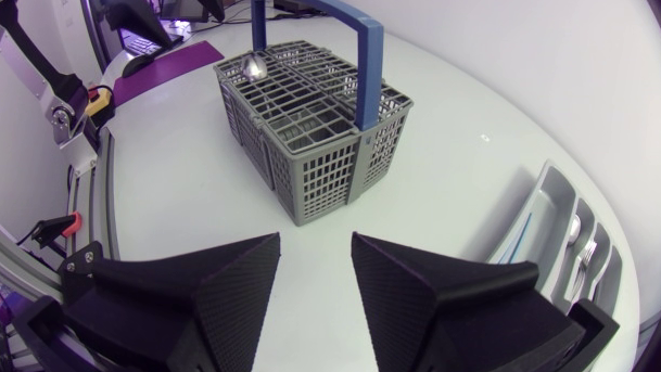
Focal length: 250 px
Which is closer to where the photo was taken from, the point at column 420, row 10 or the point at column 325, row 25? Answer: The point at column 420, row 10.
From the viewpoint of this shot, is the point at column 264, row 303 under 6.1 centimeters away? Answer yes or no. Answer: No.
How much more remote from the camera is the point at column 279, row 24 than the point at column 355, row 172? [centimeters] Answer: 51.4 centimeters.
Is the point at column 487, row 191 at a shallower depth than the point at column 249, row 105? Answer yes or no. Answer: No.
